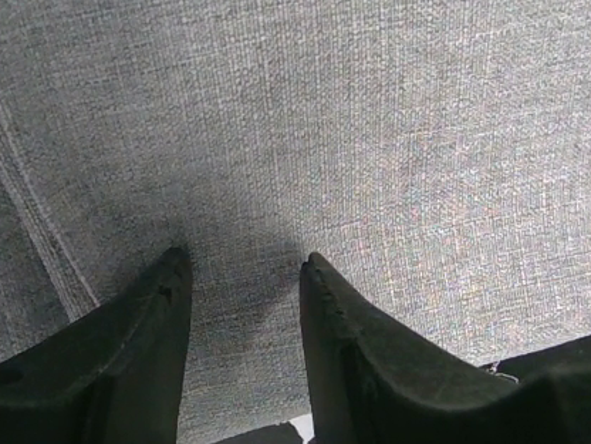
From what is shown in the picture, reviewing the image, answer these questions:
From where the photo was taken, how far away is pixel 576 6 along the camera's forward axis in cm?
13.7

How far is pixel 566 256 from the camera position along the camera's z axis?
16.8 centimetres

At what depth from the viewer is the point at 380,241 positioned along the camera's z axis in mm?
153

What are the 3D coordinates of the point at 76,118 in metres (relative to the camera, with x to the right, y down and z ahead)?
(-0.043, -0.020, 0.118)

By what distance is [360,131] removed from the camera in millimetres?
138

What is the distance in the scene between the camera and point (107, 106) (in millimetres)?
118

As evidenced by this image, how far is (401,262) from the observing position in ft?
0.514

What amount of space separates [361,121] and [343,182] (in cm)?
1.5

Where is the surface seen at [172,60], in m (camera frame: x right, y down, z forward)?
(-0.024, -0.032, 0.118)

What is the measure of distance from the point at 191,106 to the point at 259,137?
0.055ft

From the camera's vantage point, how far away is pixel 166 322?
0.106 metres

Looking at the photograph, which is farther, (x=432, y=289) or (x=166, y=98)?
(x=432, y=289)

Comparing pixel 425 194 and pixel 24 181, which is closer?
pixel 24 181

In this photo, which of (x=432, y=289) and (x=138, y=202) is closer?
(x=138, y=202)

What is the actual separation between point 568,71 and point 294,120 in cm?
6.6

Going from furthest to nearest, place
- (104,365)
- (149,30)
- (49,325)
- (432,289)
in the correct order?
(432,289)
(49,325)
(149,30)
(104,365)

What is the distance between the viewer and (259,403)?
0.163 m

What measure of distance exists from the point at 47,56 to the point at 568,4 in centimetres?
11.1

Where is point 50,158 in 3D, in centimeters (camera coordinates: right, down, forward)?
(-4.9, -1.3, 12.0)

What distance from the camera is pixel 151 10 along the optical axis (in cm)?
11.1

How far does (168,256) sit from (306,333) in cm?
3.4

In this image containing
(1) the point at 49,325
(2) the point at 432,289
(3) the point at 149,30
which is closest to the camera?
(3) the point at 149,30
